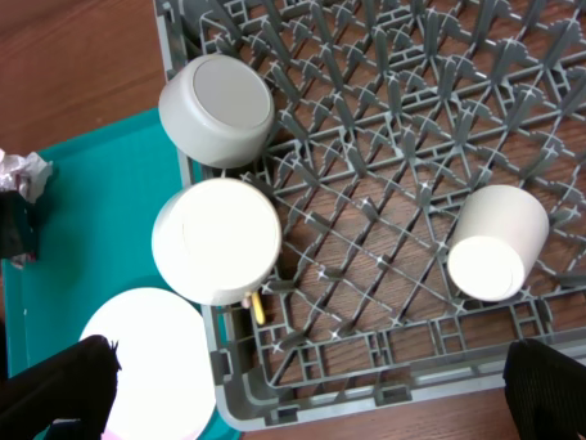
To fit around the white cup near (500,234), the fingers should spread 2.5 inches.
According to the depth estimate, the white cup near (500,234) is 12.2 inches from the camera.
